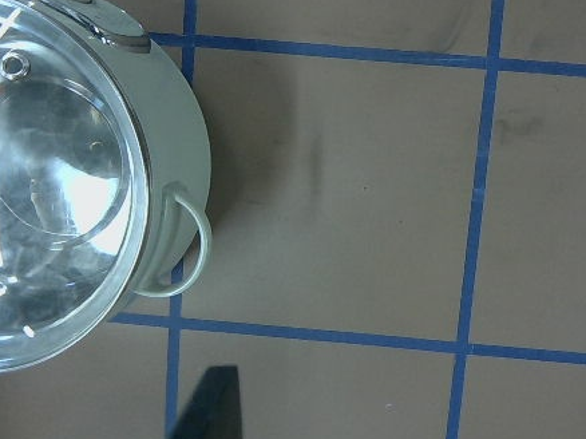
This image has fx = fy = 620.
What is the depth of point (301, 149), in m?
0.505
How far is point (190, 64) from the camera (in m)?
0.499
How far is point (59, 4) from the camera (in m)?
0.382
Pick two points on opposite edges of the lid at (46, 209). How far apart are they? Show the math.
Physical span ≈ 22.0 cm
Opposite edges: (46, 7), (46, 358)
Apparent span = 358 − 7 = 351 px
